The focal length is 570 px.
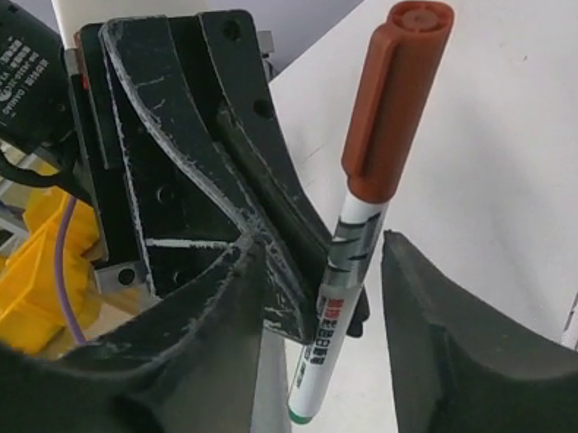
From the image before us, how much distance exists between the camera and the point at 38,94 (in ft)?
0.831

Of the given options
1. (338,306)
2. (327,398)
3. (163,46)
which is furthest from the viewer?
(327,398)

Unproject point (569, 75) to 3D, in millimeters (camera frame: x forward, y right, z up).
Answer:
(385, 200, 100)

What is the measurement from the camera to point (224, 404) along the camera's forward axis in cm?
9.1

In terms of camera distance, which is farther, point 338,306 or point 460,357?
point 338,306

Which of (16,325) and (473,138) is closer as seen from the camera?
(473,138)

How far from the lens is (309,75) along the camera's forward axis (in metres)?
0.684

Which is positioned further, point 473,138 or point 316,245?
point 473,138

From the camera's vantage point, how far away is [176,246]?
0.671ft

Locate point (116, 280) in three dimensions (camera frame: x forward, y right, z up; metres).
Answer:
(0.212, -0.062, -0.023)

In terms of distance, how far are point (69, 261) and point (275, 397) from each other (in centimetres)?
51.0

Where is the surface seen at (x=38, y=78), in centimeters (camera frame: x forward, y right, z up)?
(25.2, -10.9, 6.1)

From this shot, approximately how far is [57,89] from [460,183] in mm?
278

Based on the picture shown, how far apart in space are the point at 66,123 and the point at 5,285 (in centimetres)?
68.9

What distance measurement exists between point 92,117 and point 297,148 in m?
0.411

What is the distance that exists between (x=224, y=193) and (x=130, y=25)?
0.068 metres

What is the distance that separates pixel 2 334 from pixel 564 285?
72.1 centimetres

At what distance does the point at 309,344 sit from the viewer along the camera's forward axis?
0.504 feet

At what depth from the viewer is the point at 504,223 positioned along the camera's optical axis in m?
0.364

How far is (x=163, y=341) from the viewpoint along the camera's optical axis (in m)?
0.080

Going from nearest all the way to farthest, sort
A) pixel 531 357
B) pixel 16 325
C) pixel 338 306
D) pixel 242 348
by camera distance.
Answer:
pixel 531 357 < pixel 242 348 < pixel 338 306 < pixel 16 325

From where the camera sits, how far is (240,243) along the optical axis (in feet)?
0.434

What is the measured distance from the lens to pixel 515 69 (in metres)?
0.428
